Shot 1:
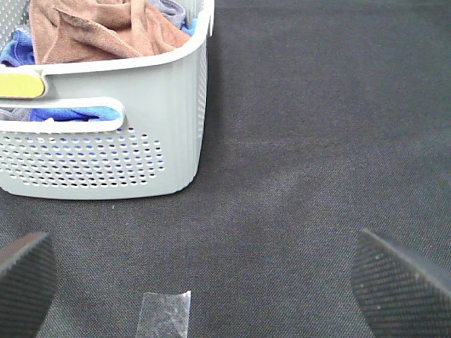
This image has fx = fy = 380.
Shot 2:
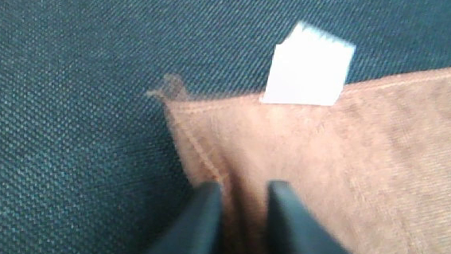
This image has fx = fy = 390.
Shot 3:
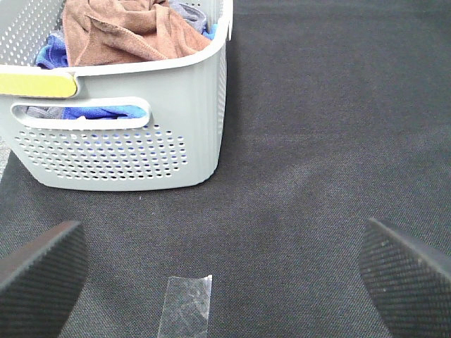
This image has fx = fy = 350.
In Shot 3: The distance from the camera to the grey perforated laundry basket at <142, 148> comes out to thirty-six centimetres.
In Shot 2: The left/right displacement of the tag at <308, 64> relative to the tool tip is three centimetres right.
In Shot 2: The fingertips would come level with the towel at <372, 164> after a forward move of three centimetres.
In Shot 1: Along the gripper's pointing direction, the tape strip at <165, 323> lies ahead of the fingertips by seventeen centimetres.
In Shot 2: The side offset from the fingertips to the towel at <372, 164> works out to five centimetres right.
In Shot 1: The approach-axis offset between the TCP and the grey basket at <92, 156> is twenty-three centimetres.
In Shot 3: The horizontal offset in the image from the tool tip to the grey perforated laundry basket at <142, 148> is eight centimetres left.
